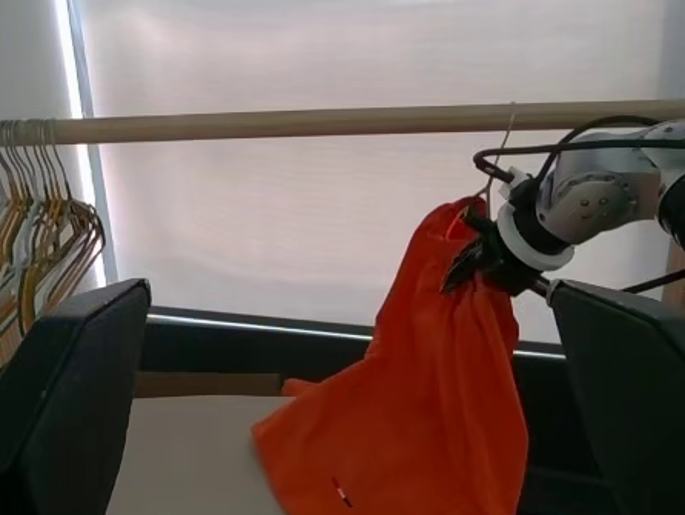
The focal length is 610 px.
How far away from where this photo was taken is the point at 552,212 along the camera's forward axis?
1.525 ft

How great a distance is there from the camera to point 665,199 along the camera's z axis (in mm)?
408

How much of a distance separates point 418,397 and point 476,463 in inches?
3.66

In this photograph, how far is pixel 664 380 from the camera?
0.260 ft

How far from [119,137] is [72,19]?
796mm

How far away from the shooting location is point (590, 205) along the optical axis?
0.440 metres

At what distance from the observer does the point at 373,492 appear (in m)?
0.554

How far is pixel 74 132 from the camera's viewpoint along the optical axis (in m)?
0.702

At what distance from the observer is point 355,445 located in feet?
1.963

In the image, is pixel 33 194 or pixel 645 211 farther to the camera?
pixel 33 194

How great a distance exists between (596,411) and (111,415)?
0.073 meters

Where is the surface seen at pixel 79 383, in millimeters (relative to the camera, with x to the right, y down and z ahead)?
(-32, 15, 70)

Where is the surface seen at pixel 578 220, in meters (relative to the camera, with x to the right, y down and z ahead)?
(0.171, -0.027, 0.457)

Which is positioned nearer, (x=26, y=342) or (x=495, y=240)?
(x=26, y=342)

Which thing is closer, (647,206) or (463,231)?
(647,206)

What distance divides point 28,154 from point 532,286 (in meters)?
0.589

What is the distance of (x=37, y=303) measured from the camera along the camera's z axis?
648 mm

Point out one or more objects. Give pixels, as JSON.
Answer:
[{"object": "thin wire", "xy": [506, 152]}]
